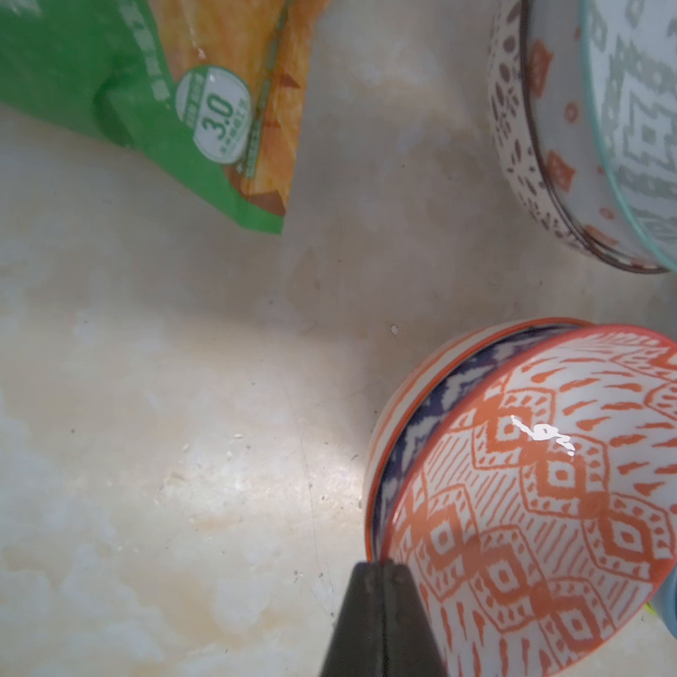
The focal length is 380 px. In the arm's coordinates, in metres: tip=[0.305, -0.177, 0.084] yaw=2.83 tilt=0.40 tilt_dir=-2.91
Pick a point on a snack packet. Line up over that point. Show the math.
Snack packet: pixel (177, 78)
Spot straight below the gripper: (309, 438)
Offset right in the image ~ -0.034 m
Offset up in the image ~ 0.110 m
Image right, in the arm's axes = (cos(yaw), sin(yaw)) = (cos(2.83), sin(2.83)) = (-0.952, 0.307)
Image up, in the arm's axes = (-sin(yaw), cos(yaw)) = (-0.307, -0.952)
Move = offset right * image right + offset up * image up = -0.034 * (-0.952, 0.307) + 0.110 * (-0.307, -0.952) = (-0.001, -0.115) m
New position = tip + move = (0.305, -0.177) + (-0.001, -0.115) = (0.304, -0.292) m
Distance to move = sqrt((-0.001)**2 + (-0.115)**2) = 0.115 m
Lined up before moving (within 0.02 m)? 0.115 >= 0.02, so no
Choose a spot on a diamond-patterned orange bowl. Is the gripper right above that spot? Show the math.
Diamond-patterned orange bowl: pixel (543, 520)
Spot straight below the gripper: (309, 438)
Offset right in the image ~ 0.083 m
Offset up in the image ~ -0.025 m
Image right, in the arm's axes = (cos(yaw), sin(yaw)) = (cos(2.83), sin(2.83)) = (-0.952, 0.307)
Image up, in the arm's axes = (-sin(yaw), cos(yaw)) = (-0.307, -0.952)
Move = offset right * image right + offset up * image up = 0.083 * (-0.952, 0.307) + (-0.025) * (-0.307, -0.952) = (-0.071, 0.049) m
New position = tip + move = (0.305, -0.177) + (-0.071, 0.049) = (0.234, -0.128) m
Distance to move = sqrt((-0.071)**2 + 0.049**2) = 0.086 m
Lined up (within 0.02 m)? 0.086 >= 0.02, so no
